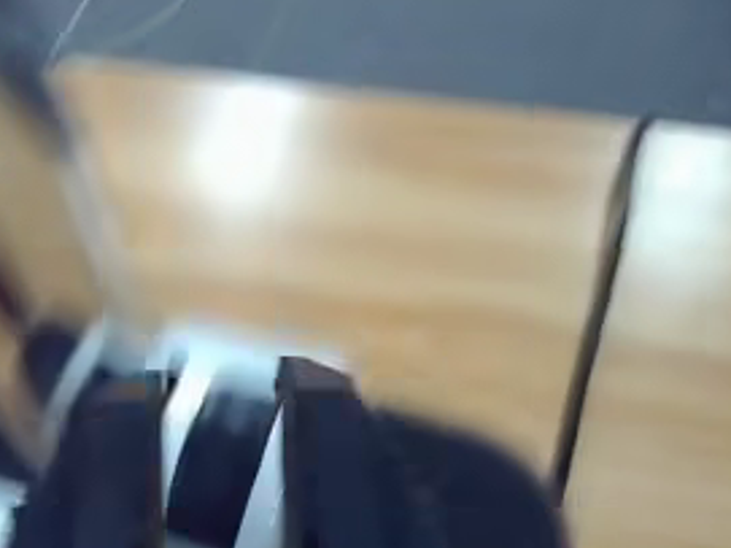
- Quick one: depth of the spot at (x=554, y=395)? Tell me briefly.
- It's roughly 17.8 inches from the lens.
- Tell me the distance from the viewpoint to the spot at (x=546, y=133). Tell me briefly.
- I'd say 22.1 inches.
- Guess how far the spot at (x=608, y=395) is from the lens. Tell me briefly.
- I'd estimate 17.8 inches.
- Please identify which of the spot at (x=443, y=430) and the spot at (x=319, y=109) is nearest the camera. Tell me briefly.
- the spot at (x=443, y=430)
